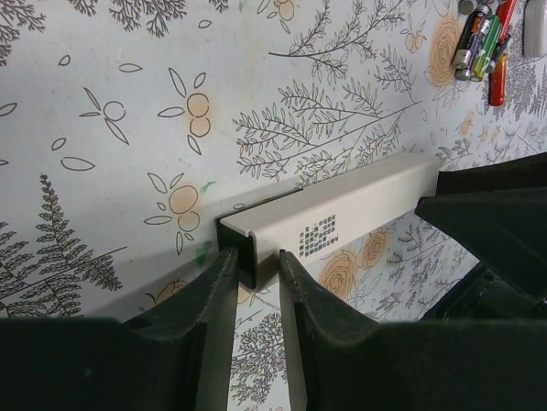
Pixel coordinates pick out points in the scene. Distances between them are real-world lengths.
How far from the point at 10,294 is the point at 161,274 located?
5.1 centimetres

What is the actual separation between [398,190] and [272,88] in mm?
93

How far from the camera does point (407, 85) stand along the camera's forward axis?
228mm

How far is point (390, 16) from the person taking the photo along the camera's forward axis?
7.88 inches

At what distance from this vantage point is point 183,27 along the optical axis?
0.409ft

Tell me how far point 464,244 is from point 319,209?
4.40 inches

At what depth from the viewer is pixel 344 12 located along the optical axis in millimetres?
176

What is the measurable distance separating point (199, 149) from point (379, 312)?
0.211m

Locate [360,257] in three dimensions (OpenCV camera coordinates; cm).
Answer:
(5.8, 3.5, 24.3)

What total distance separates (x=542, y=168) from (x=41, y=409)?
246 mm

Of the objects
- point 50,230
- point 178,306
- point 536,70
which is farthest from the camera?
point 536,70

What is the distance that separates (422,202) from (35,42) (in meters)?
0.203

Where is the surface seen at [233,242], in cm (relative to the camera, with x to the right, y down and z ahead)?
(-1.6, 1.5, 14.6)

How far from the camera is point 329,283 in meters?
0.225

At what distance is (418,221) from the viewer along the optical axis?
0.947ft

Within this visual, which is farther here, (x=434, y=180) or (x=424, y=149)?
(x=424, y=149)

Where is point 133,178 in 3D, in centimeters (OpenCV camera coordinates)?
(-5.0, -1.0, 12.6)

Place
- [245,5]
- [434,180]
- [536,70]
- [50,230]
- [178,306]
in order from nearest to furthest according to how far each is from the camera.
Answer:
1. [178,306]
2. [50,230]
3. [245,5]
4. [434,180]
5. [536,70]

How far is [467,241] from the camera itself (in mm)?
215

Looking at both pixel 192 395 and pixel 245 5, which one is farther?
pixel 245 5

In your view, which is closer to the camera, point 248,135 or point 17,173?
point 17,173

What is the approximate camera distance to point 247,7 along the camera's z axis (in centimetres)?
14.0

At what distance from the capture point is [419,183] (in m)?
0.218
